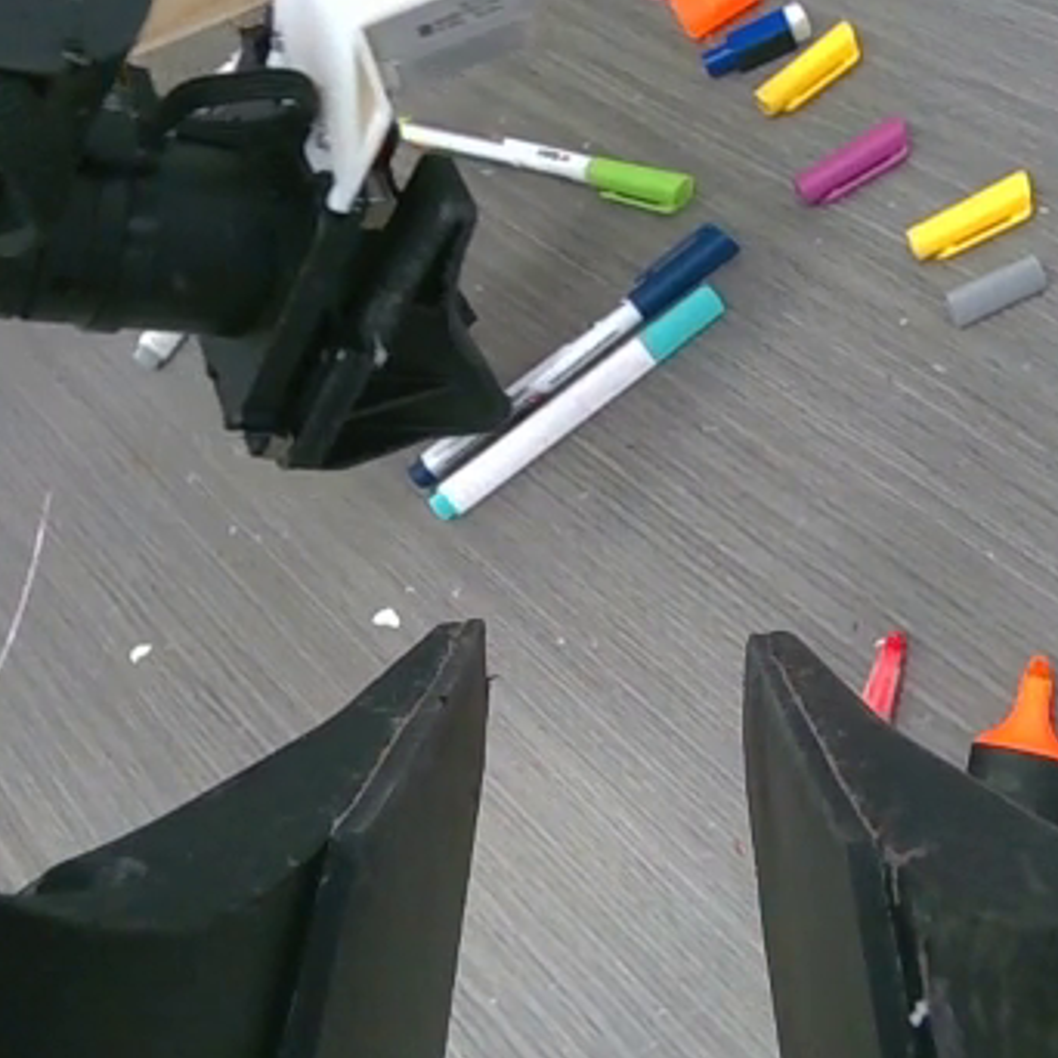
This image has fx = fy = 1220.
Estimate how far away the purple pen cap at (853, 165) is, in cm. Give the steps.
Real size ≈ 4.2 cm
Opposite edges: (801, 199), (908, 131)
Apparent size = √((908 − 801)² + (199 − 131)²) = 127 px
Distance = focal length × real size / apparent size = 1220 × 4.2 / 127 = 40.3 cm
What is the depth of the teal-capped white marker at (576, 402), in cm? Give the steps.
Real size ≈ 12.4 cm
Opposite edges: (434, 512), (719, 294)
Apparent size = √((719 − 434)² + (512 − 294)²) = 359 px
Distance = focal length × real size / apparent size = 1220 × 12.4 / 359 = 42.1 cm
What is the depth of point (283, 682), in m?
0.430
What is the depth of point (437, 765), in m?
0.112
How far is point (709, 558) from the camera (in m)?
0.390
